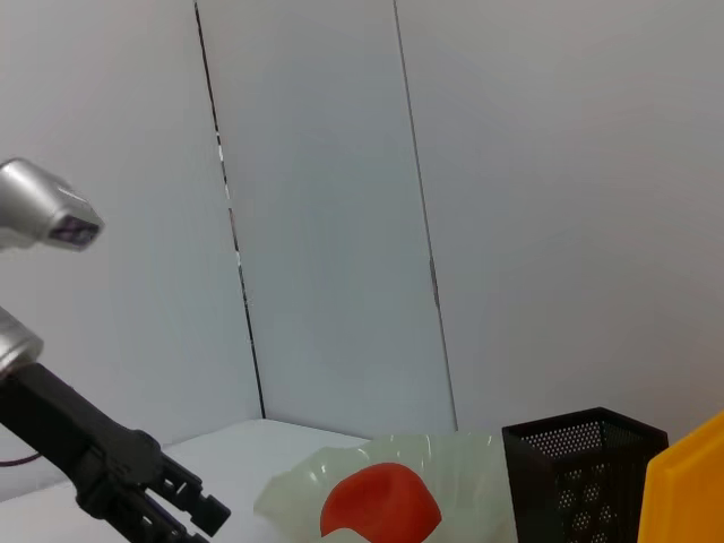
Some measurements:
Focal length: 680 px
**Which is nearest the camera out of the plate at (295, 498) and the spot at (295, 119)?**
The plate at (295, 498)

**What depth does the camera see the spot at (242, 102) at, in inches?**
36.5 inches

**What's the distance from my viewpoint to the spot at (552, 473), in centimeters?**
36.7 centimeters

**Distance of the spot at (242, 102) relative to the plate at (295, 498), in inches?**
22.4 inches

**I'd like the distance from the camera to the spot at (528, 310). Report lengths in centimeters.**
61.8 centimeters

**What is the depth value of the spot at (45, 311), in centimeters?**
85.3 centimeters

